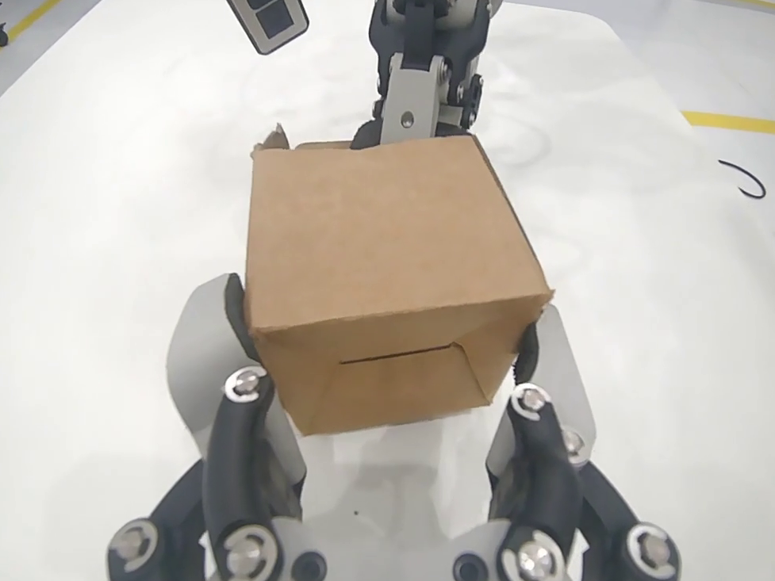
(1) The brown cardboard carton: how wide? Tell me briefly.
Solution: Something like 82 millimeters.
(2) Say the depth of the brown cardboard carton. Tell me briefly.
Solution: Depth: 101 millimeters.
